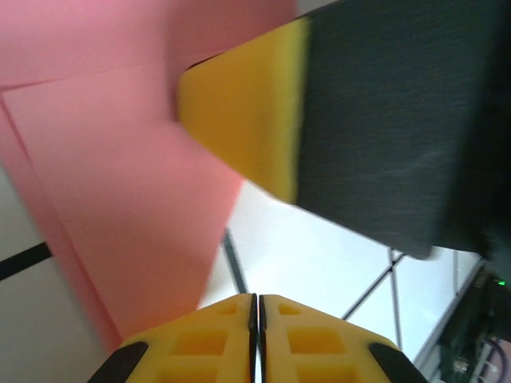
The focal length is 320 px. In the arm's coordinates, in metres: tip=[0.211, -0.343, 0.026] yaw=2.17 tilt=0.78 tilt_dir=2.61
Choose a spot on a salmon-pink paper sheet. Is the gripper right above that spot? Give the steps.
Salmon-pink paper sheet: pixel (128, 201)
Where the gripper would land: (223, 288)
Gap right in the picture ≈ -0.029 m
Gap up in the picture ≈ 0.033 m
Picture right, in the arm's axes = (cos(yaw), sin(yaw)) = (cos(2.17), sin(2.17)) = (-0.564, 0.826)
Picture up, in the arm's axes = (-sin(yaw), cos(yaw)) = (-0.826, -0.564)
Move = gap right * picture right + gap up * picture up = -0.029 * (-0.564, 0.826) + 0.033 * (-0.826, -0.564) = (-0.011, -0.043) m
Target = tip + move = (0.211, -0.343) + (-0.011, -0.043) = (0.200, -0.386) m
Length of the move = sqrt((-0.011)^2 + (-0.043)^2) = 0.044 m
Lined up (within 0.02 m)? 0.044 >= 0.02, so no
